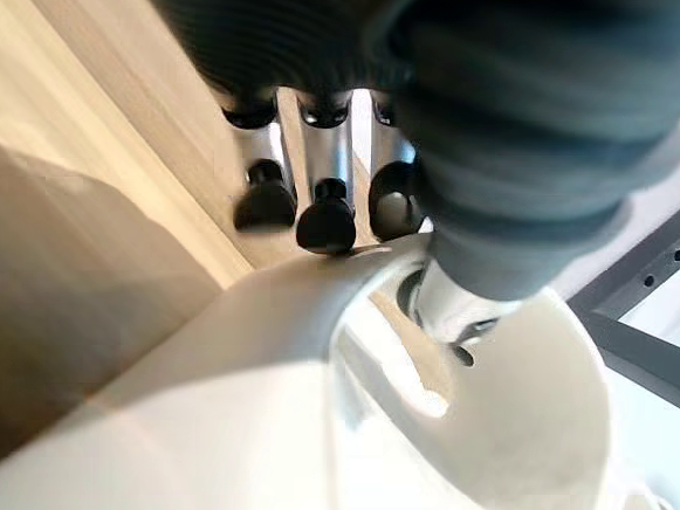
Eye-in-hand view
camera range to the spot at (55,305):
8.6 centimeters
farther from viewpoint the spot at (2,425) vs the spot at (222,447):
The spot at (2,425)
Euclidean distance the spot at (2,8) to the spot at (2,425):
9.7 centimeters
the spot at (121,419) observed depth:
6.5 centimeters
